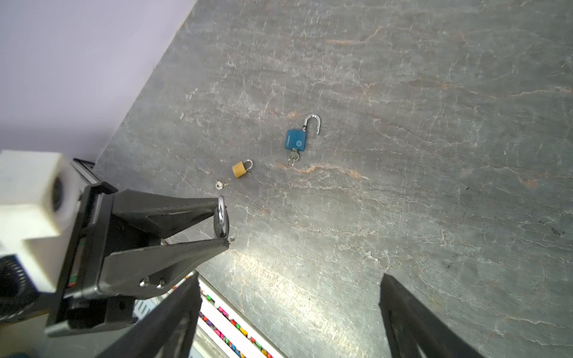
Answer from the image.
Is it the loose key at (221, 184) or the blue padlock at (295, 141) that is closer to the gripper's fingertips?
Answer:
the blue padlock
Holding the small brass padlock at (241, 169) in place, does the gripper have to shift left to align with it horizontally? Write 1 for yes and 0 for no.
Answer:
1
